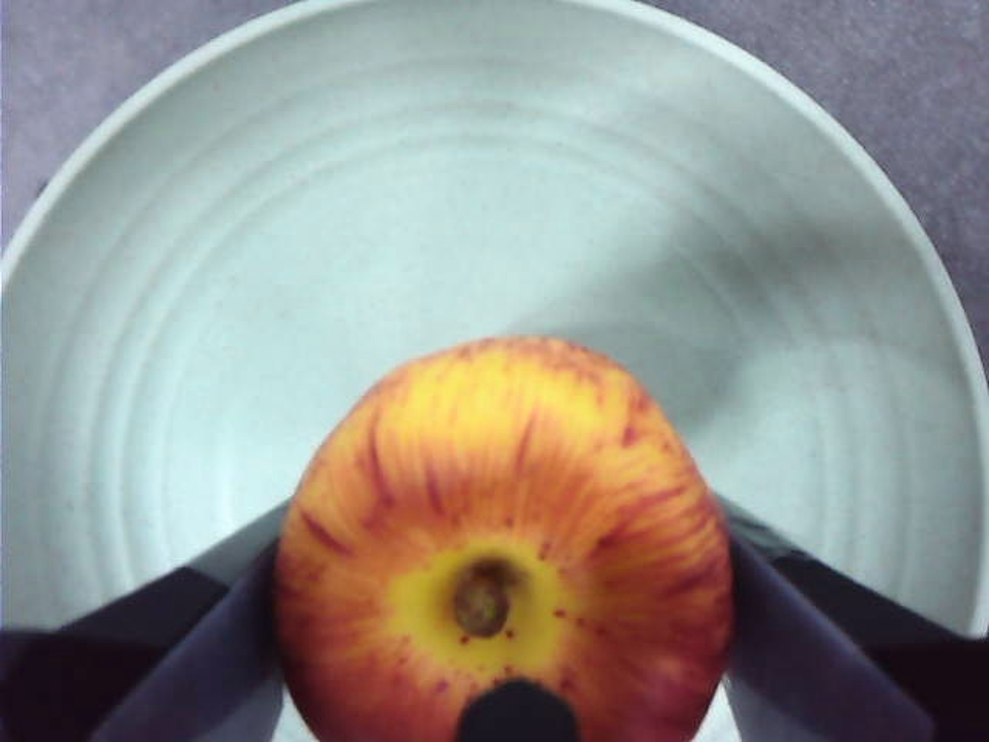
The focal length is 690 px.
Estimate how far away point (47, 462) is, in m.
0.151
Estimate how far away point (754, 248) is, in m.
0.152
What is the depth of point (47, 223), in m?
0.139
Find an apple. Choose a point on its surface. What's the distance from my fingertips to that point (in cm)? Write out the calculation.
Where the fingertips would meet: at (506, 503), depth: about 13.4 cm
Apple: at (504, 524), depth: about 8.7 cm
Ahead = object depth - fingertip depth = 8.7 - 13.4 = -4.7 cm
Right of the fingertips: about 0.0 cm
Down from the fingertips: about -0.6 cm
Total distance = sqrt(ahead^2 + right^2 + down^2) = sqrt((-4.7)^2 + 0.0^2 + (-0.6)^2) = 4.7 cm
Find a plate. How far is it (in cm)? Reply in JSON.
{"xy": [309, 232], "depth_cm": 15.9}
